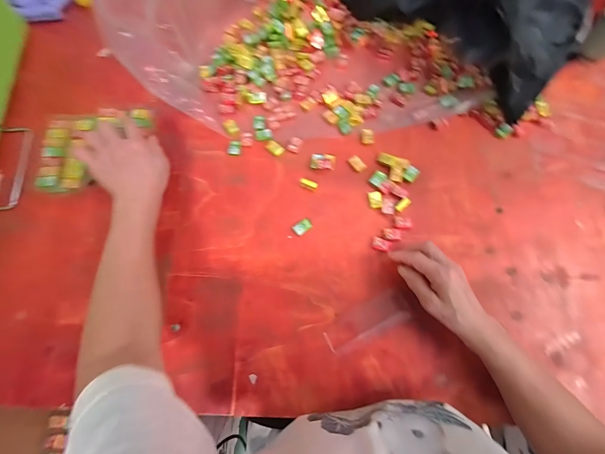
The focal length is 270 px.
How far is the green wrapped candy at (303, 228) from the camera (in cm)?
42.3
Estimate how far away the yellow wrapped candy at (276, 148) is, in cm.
45.7
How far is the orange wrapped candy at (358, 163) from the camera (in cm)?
44.4
